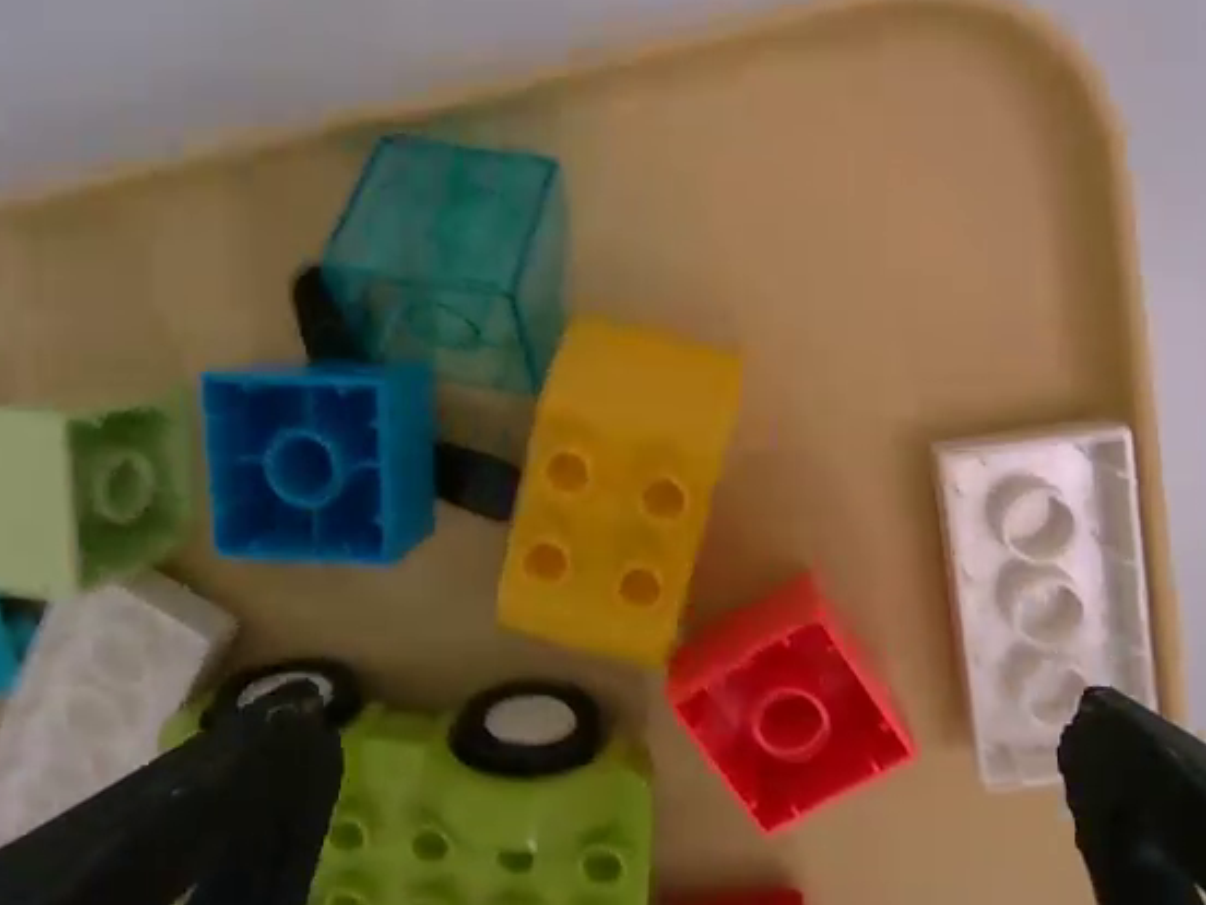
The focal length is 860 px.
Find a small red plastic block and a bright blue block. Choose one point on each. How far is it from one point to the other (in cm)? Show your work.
Small red plastic block: pixel (791, 700), depth ~ 14.8 cm
Bright blue block: pixel (322, 466), depth ~ 14.6 cm
Offset in the image plane ~ 9.1 cm
Depth offset = 14.8 - 14.6 = 0.2 cm
Distance = sqrt(offset in the image plane**2 + depth offset**2) = sqrt(9.1**2 + 0.2**2) = 9.1 cm
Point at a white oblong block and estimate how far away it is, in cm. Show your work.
Position in the image: (1043, 602)
Opposite edges: (956, 618), (1147, 597)
Apparent size = sqrt((1147 - 956)**2 + (618 - 597)**2) = 192 px
True size ~ 3.3 cm
Depth = focal length * true size / apparent size = 860 * 3.3 / 192 = 14.8 cm
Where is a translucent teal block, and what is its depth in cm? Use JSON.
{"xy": [444, 254], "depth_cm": 13.7}
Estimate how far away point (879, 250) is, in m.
0.15
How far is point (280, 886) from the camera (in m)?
0.08
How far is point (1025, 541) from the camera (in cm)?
15.0
